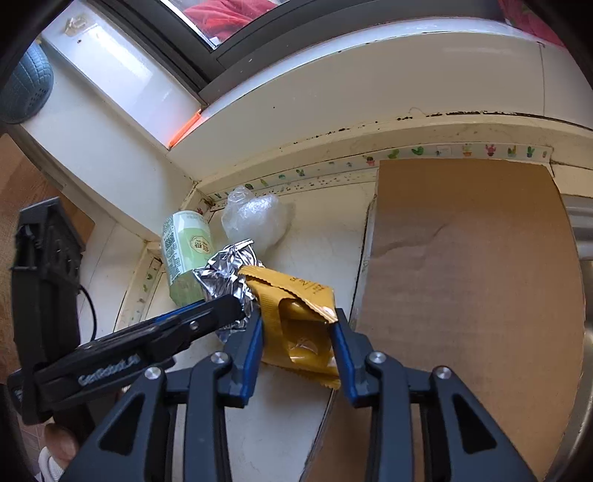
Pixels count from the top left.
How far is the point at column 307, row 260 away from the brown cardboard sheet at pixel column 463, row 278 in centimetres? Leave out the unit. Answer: 12.0
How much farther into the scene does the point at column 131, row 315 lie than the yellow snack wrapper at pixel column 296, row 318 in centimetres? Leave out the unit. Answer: 17.8
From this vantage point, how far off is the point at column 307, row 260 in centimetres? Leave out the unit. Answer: 18.7
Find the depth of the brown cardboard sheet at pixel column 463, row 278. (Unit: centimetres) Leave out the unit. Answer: 10.6
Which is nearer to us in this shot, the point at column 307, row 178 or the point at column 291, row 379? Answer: point at column 291, row 379
